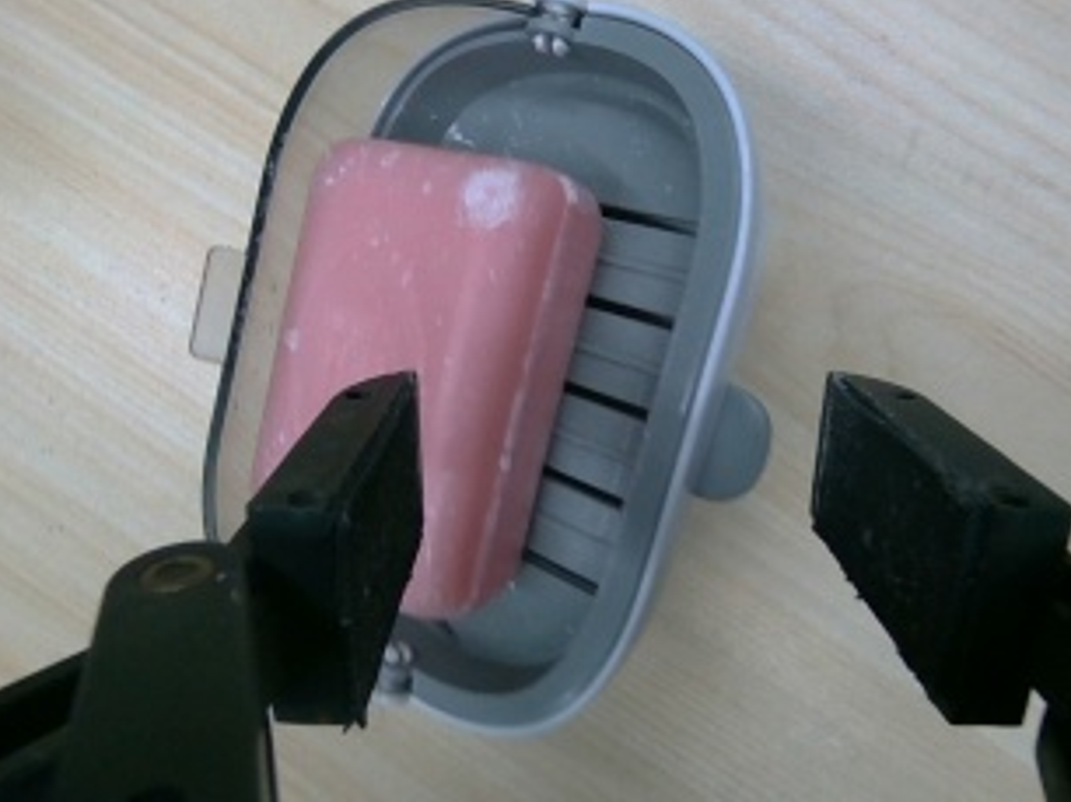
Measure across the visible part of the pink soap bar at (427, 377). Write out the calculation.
Real size ≈ 6.1 cm
Edges: (281, 341), (556, 410)
Size in pixels = √((556 - 281)² + (410 - 341)²) = 284 px
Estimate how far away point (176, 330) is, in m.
0.20
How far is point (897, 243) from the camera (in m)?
0.17
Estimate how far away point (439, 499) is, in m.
0.15
